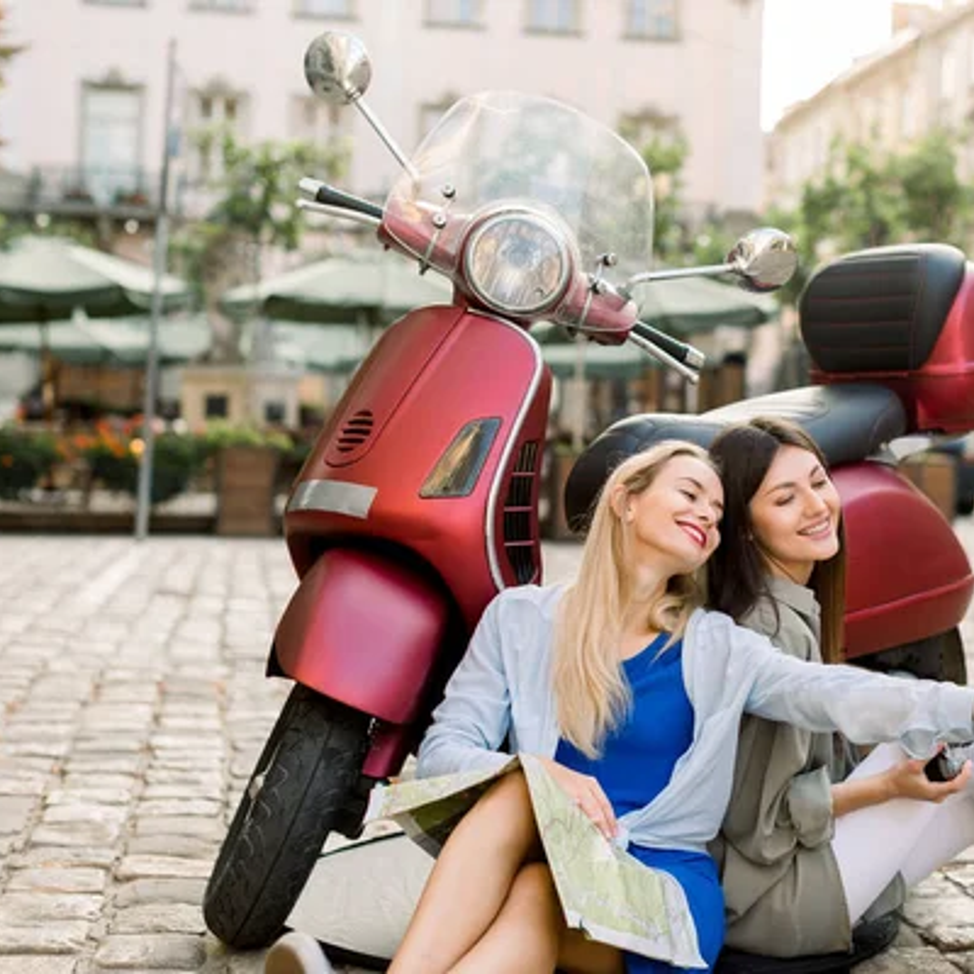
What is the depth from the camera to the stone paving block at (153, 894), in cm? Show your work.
Opposite edges: (116, 894), (202, 892)
Real size across the view ≈ 17.6 cm
Size in the image = √((202 - 116)² + (894 - 892)²) = 86 px
Focal length ≈ 1920 px
Depth = focal length · real size / size in the image = 1920 · 17.6 / 86 = 392.9 cm
